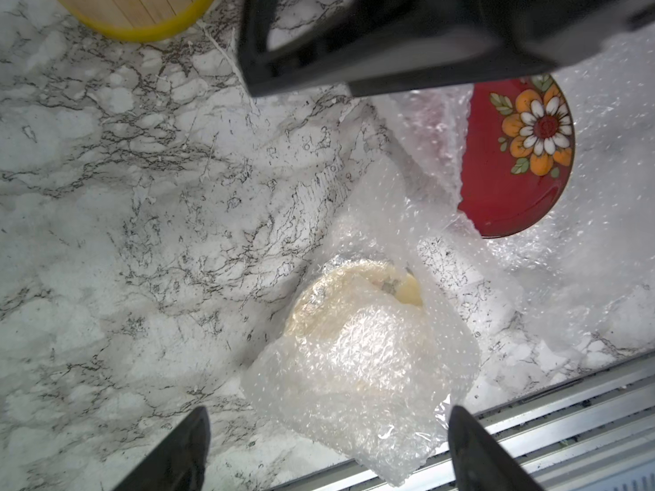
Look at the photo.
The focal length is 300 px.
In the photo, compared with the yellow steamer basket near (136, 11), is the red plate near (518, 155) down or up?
down
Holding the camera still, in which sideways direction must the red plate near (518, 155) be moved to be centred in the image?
left
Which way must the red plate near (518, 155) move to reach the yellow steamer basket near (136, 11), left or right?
left
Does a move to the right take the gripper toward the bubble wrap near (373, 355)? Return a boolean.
true
